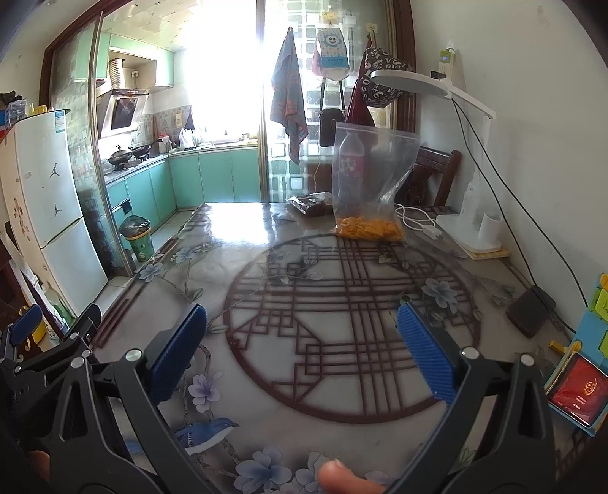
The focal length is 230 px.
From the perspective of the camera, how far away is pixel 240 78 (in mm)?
2373

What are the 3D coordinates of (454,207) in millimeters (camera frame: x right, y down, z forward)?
(535, -108, 696)

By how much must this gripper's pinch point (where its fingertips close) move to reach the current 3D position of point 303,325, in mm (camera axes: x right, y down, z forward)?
(-1, 87, 186)

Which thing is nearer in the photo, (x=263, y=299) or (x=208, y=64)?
(x=263, y=299)

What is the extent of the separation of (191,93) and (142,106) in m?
0.718

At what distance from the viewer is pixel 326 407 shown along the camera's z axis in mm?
204

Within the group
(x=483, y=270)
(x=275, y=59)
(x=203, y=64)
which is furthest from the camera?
(x=203, y=64)

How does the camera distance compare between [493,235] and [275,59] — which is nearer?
[493,235]

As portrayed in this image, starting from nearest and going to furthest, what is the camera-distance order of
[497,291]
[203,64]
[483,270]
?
1. [497,291]
2. [483,270]
3. [203,64]

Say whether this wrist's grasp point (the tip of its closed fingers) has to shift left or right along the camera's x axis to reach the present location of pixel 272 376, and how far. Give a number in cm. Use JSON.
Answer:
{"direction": "left", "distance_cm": 3.7}

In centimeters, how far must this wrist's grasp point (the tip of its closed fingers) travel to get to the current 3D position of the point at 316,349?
18.3

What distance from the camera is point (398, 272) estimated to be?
1.367 feet

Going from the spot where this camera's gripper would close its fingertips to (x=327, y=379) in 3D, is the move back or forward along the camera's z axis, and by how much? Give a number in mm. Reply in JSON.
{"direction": "forward", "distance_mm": 107}

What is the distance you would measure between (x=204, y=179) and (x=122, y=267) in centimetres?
145.6

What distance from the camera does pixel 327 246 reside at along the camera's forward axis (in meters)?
0.504

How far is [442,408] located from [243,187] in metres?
2.721

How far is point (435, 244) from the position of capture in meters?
0.505

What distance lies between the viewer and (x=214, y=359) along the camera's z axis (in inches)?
10.10

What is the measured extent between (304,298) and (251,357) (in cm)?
13.4

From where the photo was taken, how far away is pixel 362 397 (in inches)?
8.35

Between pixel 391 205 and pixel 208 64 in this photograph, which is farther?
pixel 208 64

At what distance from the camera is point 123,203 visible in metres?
1.677

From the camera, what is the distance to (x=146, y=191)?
2.031 meters

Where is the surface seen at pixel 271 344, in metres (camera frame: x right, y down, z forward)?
(-0.042, 0.139, 0.284)

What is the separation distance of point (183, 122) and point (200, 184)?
1.021 meters

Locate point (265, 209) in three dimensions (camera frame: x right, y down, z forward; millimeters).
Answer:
(-114, -88, 700)

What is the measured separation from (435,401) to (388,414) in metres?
0.062
